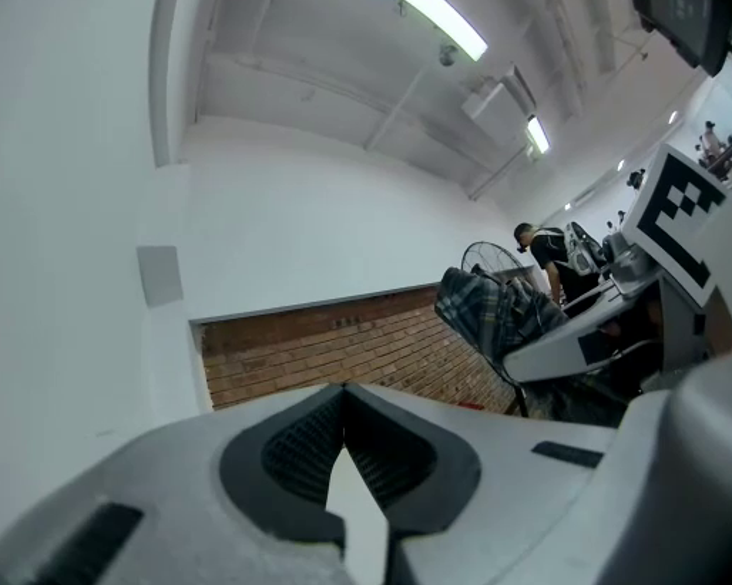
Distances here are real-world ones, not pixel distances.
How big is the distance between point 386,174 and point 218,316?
7.013ft

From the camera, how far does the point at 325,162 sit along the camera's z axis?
164.3cm

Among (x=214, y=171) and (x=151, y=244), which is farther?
(x=214, y=171)

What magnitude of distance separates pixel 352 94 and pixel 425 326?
7.242 ft

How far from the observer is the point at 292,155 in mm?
1461

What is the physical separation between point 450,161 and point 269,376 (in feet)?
12.20

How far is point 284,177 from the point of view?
4.269 feet

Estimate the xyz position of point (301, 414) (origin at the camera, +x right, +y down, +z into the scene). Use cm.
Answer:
(-2.5, 4.9, 7.6)

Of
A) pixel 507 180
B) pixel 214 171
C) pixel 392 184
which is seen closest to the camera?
pixel 214 171

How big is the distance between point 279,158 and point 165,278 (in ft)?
4.08

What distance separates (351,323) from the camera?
1.30 m

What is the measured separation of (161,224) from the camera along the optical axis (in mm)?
573

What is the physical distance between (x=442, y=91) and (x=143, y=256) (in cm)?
304.6

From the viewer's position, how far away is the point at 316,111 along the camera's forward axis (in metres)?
1.60

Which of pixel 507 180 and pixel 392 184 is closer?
pixel 392 184

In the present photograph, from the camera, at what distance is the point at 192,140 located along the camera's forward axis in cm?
100.4

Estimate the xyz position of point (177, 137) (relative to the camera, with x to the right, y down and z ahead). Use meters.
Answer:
(-1.015, -0.852, 0.741)

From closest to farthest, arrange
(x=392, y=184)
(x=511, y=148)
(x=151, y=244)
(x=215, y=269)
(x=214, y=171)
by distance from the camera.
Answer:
1. (x=151, y=244)
2. (x=215, y=269)
3. (x=214, y=171)
4. (x=392, y=184)
5. (x=511, y=148)

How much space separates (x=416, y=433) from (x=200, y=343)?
1070mm

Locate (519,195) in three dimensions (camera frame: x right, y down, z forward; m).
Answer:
(3.538, -2.140, 4.153)

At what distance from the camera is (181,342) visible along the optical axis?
611mm

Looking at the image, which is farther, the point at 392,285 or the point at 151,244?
the point at 392,285

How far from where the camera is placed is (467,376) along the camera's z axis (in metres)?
1.68
